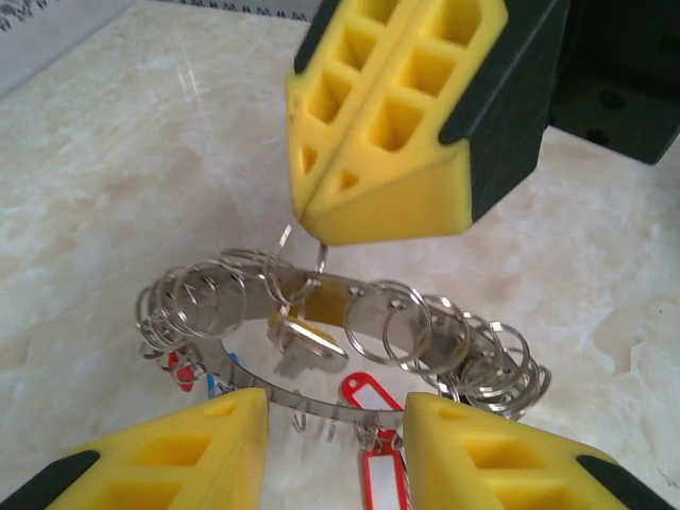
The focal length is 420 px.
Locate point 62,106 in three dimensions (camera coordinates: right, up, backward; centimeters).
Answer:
(-29.7, 16.6, -45.3)

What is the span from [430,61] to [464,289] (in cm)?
23.6

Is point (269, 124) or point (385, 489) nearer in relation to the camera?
point (385, 489)

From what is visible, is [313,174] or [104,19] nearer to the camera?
[313,174]

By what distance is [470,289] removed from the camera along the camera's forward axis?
0.298m

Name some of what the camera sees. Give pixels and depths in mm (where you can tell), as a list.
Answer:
- keyring [350, 301]
- silver key [305, 339]
- red tag [368, 389]: 258 mm

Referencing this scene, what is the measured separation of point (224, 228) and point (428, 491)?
295 mm

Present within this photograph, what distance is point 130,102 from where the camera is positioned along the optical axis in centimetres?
45.3

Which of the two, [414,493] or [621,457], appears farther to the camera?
[621,457]

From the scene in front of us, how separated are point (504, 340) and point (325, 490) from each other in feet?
0.475

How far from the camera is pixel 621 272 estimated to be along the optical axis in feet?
0.988

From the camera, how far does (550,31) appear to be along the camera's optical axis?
76 mm

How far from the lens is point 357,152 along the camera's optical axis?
0.291 feet

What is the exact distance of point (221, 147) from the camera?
1.321 feet

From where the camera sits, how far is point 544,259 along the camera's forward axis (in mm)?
310

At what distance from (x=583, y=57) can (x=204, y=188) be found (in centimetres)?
31.8

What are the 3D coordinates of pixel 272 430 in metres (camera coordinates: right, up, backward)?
(-0.036, -0.102, -0.246)

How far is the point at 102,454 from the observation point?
64mm
